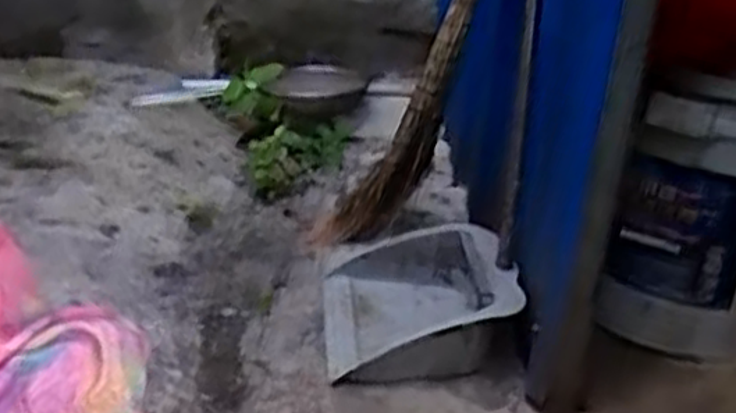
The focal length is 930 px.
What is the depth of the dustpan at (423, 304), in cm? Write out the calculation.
Edge pixels: (322, 300), (526, 300)
True size: about 28.3 cm
Apparent size = 526 - 322 = 204 px
Distance = focal length * true size / apparent size = 930 * 28.3 / 204 = 129.0 cm
